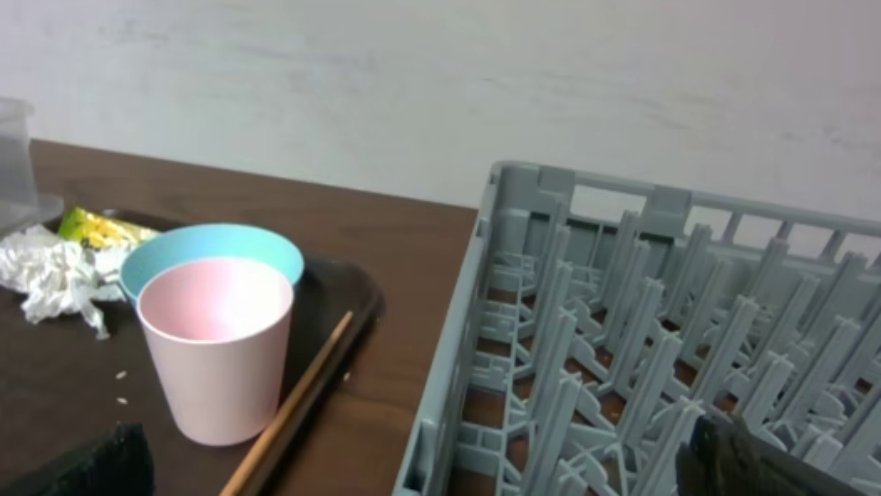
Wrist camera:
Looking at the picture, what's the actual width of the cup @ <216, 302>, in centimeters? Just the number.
6.2
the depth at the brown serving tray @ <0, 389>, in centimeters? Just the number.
31.4
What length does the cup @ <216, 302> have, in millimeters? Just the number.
99
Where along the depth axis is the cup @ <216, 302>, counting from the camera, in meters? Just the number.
0.304
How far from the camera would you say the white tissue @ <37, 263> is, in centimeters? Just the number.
37.3
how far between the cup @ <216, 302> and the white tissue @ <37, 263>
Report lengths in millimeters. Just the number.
166
